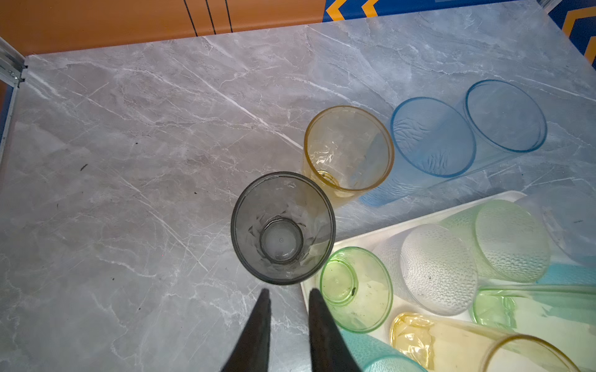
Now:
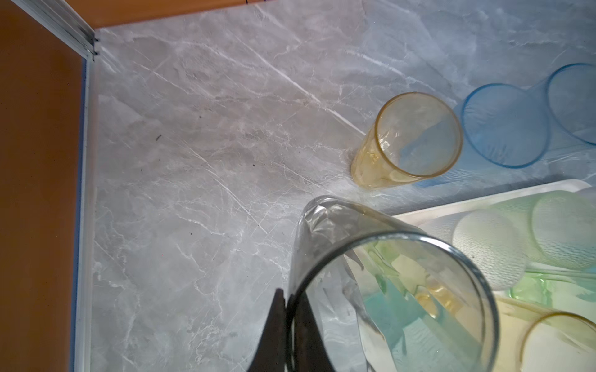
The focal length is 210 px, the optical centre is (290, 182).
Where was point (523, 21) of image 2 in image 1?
[447, 55]
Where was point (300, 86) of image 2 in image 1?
[247, 111]
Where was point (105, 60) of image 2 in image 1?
[32, 87]
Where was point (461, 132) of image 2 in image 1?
[392, 143]
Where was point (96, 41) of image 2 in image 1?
[25, 68]
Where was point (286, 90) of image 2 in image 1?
[233, 114]
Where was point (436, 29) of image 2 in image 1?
[375, 60]
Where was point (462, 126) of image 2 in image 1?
[393, 137]
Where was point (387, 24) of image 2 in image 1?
[331, 55]
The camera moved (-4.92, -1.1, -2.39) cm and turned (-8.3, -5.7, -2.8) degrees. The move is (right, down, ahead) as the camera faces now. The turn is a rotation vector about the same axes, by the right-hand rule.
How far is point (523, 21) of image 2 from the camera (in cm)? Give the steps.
Match in image 1: (447, 55)
Lens distortion: small, but non-square pixels can throw off triangulation
Estimated depth ~ 38.5 cm
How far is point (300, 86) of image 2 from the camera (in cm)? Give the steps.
Match in image 1: (247, 111)
Lens distortion: small, but non-square pixels can throw off triangulation
Estimated depth ~ 37.2 cm
